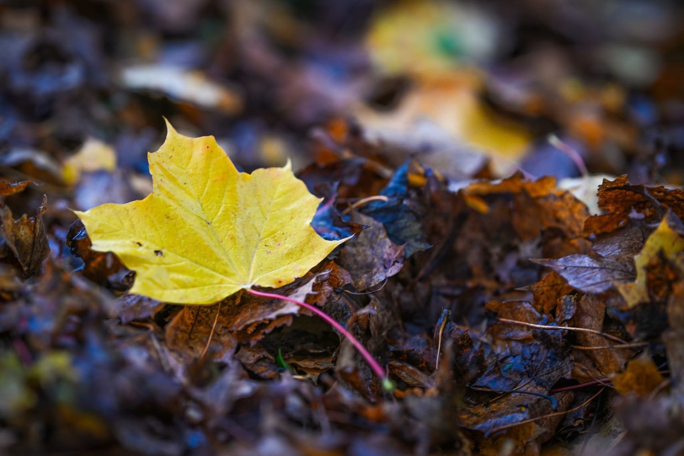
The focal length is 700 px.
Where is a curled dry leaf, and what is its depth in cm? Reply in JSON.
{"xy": [371, 255], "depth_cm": 29.5}
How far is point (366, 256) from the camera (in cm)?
29.5
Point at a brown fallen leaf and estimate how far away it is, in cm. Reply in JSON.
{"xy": [234, 321], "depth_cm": 26.9}
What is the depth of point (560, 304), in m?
0.280
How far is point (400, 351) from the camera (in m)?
0.283
